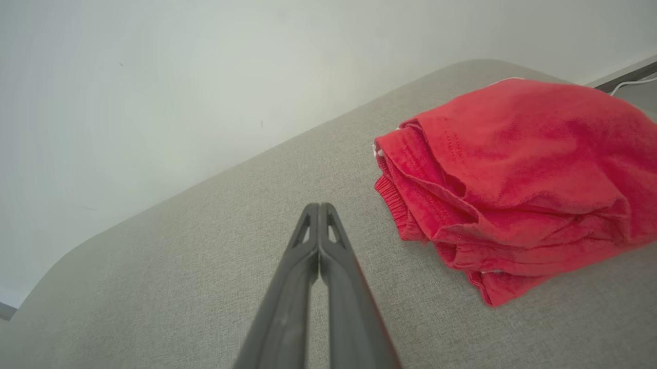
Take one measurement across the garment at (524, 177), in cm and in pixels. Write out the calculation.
Real size ≈ 13.6 cm
Edge pixels: (486, 87), (564, 272)
Size in the image = sqrt((564 - 486)^2 + (272 - 87)^2) = 201 px
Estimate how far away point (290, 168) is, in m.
0.36
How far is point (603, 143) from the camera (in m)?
0.14
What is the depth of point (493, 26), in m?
0.52
